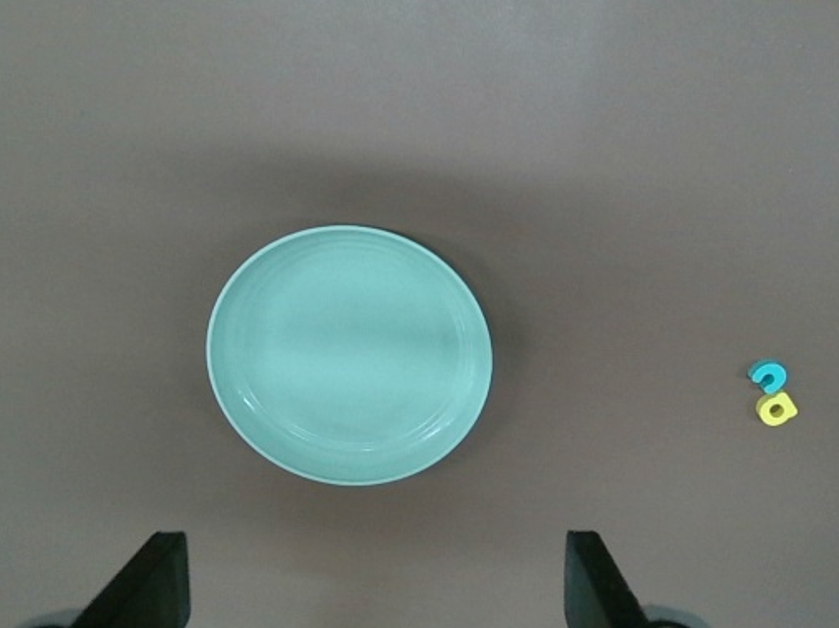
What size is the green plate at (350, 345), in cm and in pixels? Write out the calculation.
Actual size ≈ 19.5 cm
Edge pixels: (208, 355), (491, 355)
Apparent size = 491 - 208 = 283 px
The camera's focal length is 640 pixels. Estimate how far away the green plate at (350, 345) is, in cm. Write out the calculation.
Depth = focal length × actual size / apparent size = 640 × 19.5 / 283 = 44.1 cm
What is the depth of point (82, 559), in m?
0.533
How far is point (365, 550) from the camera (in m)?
0.527
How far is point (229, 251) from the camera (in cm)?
44.3
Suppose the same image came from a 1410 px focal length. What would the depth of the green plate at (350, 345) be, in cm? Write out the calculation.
Depth = focal length × actual size / apparent size = 1410 × 19.5 / 283 = 97.2 cm
